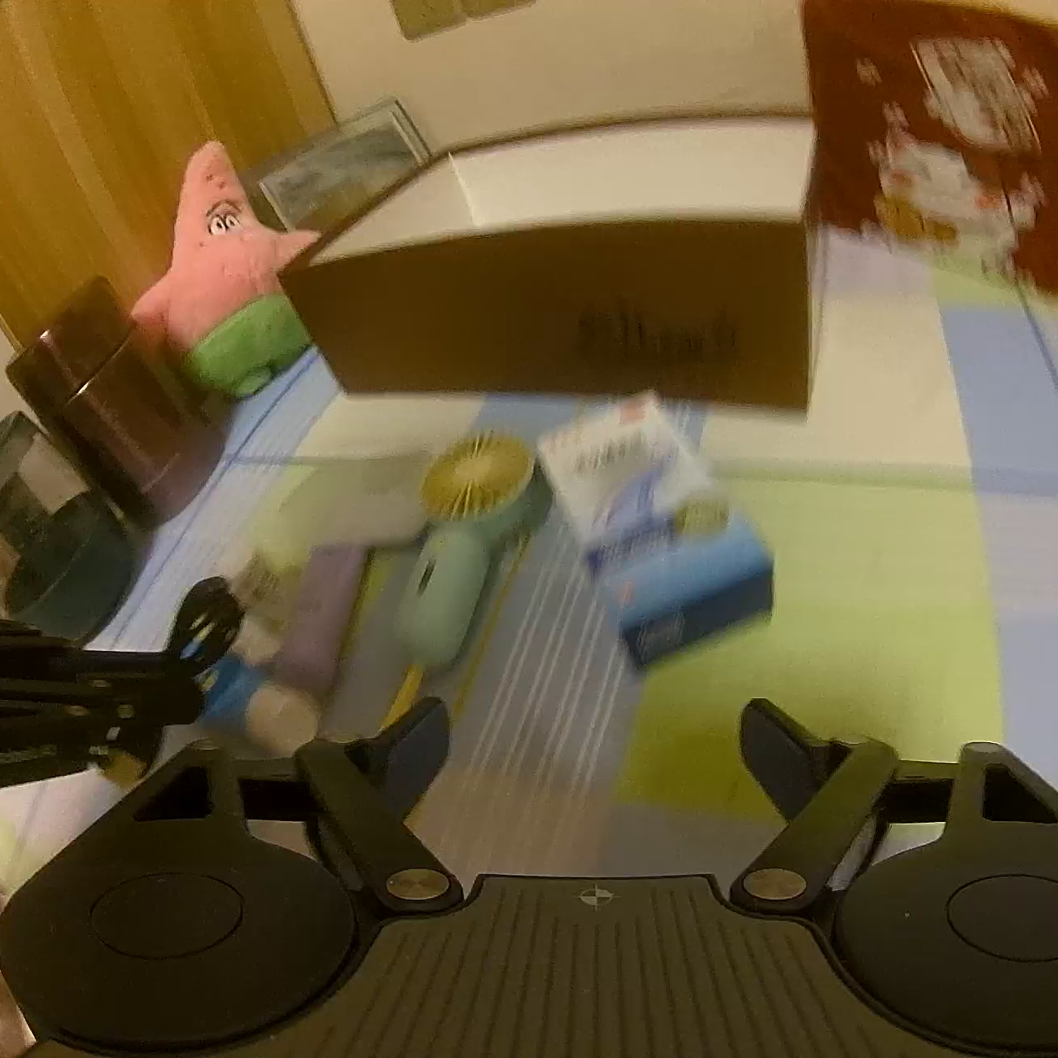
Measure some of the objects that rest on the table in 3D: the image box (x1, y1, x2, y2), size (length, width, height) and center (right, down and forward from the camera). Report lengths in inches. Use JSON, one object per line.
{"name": "blue and white box", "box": [539, 394, 773, 665], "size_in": [4.6, 2.4, 1.5], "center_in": [2.0, -0.1, 10.3]}
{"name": "green handled brush", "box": [384, 432, 538, 727], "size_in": [5.7, 2.3, 1.2], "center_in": [-1.2, 0.7, 11.1]}

